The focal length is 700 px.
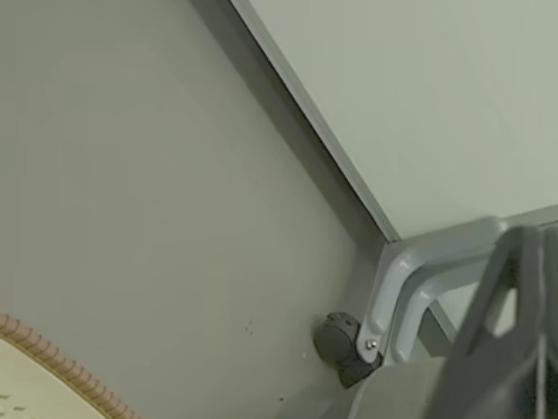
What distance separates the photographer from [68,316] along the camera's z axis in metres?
0.66

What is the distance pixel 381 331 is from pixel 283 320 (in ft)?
0.43

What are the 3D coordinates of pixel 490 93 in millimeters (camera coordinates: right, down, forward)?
(247, -142, 818)

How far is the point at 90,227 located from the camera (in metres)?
0.70

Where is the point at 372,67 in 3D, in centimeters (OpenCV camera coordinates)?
(10.9, -17.1, 85.1)

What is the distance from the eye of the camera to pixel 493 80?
806 mm

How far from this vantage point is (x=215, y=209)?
33.00 inches

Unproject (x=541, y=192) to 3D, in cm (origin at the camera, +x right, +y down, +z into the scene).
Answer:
(34.0, -2.3, 88.7)

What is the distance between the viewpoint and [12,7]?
70.0cm

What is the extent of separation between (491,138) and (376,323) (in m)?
0.28

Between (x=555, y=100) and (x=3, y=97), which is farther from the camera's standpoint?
(x=555, y=100)

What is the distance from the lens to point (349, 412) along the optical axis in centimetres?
74.7

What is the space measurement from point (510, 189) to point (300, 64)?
0.31 meters

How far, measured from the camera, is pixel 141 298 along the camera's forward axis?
72.5 cm

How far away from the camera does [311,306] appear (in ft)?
3.07

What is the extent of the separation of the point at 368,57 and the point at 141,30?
24.1cm

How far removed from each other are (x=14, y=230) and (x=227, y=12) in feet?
1.40

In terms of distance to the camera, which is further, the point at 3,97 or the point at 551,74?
the point at 551,74

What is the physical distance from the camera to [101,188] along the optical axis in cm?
72.7

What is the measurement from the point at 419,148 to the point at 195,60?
0.28 metres
